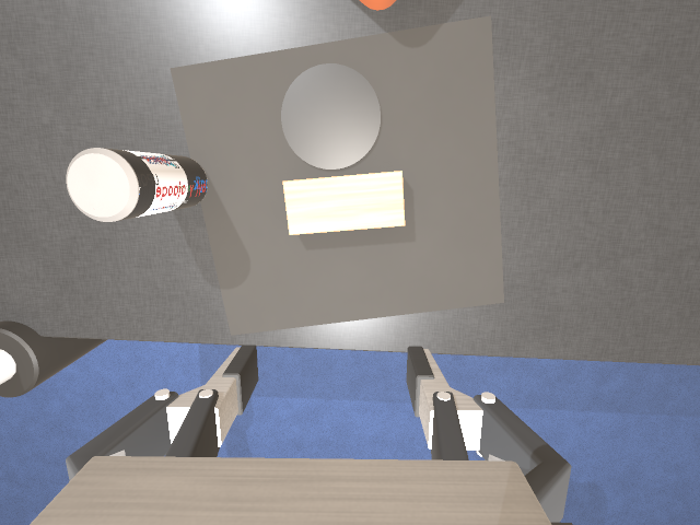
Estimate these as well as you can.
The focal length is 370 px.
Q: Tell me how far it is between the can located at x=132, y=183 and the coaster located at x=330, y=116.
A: 0.195 metres.
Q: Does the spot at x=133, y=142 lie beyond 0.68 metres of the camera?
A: No.
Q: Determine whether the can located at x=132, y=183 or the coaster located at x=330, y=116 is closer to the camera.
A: The can.
